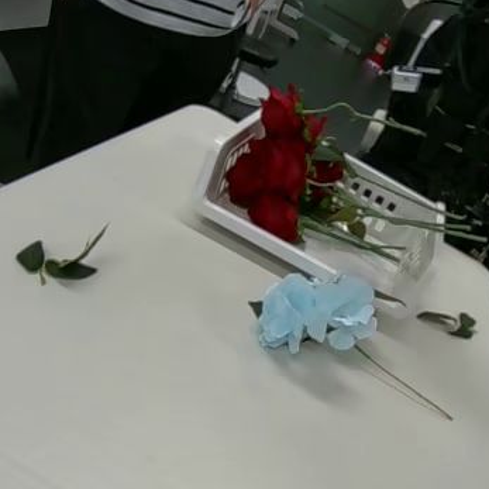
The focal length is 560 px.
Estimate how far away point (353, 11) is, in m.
4.92
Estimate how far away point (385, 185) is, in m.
0.98
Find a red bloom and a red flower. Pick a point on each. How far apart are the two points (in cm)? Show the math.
Red bloom: at (247, 178), depth ≈ 84.3 cm
Red flower: at (269, 213), depth ≈ 81.5 cm
Offset across the image ≈ 6.9 cm
Depth offset = 84.3 - 81.5 = 2.8 cm
Total distance = √(offset across the image² + depth offset²) = √(6.9² + 2.8²) = 7.4 cm
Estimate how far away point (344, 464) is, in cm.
59.2
